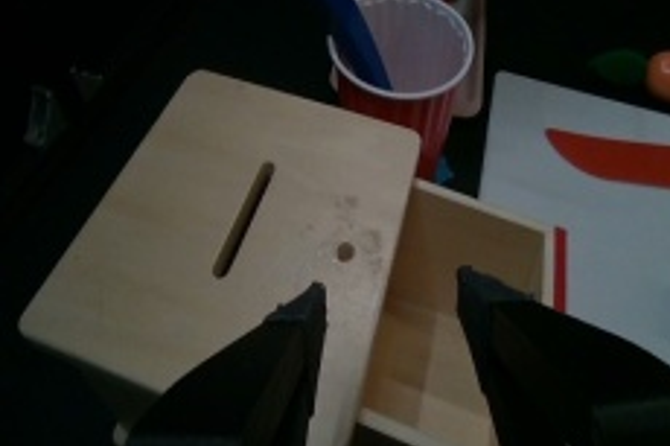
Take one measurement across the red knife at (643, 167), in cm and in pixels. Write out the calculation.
True span ≈ 3.1 cm
Opposite edges: (642, 181), (646, 144)
Span in pixels = sqrt((646 - 642)^2 + (181 - 144)^2) = 37 px
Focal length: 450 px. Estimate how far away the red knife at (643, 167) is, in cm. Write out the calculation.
Distance = focal length * true span / span in pixels = 450 * 3.1 / 37 = 37.7 cm
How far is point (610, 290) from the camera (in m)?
0.307
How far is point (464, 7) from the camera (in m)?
0.474
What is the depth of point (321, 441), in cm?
15.9
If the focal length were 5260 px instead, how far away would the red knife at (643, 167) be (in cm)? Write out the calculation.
Distance = focal length * true span / span in pixels = 5260 * 3.1 / 37 = 440.7 cm
